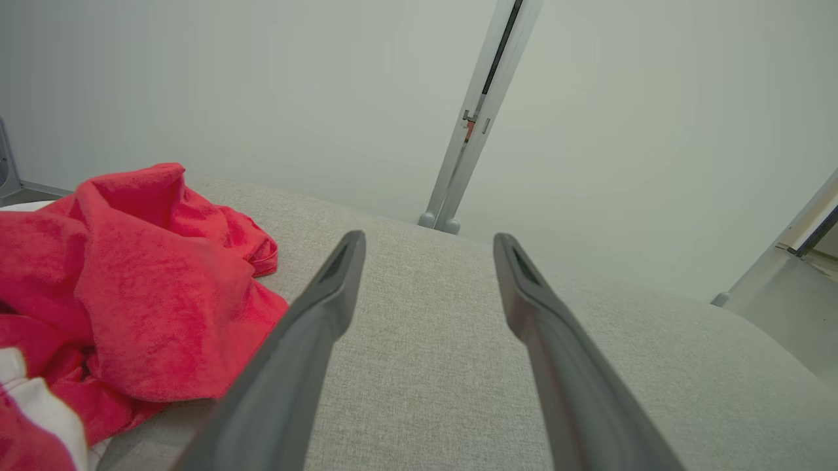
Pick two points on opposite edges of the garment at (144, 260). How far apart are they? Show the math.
Actual size ≈ 15.4 cm
Opposite edges: (144, 169), (144, 420)
Size in the image = 420 - 169 = 251 px
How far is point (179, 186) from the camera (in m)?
0.25
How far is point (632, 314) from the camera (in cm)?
43.3
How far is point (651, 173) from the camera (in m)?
0.79
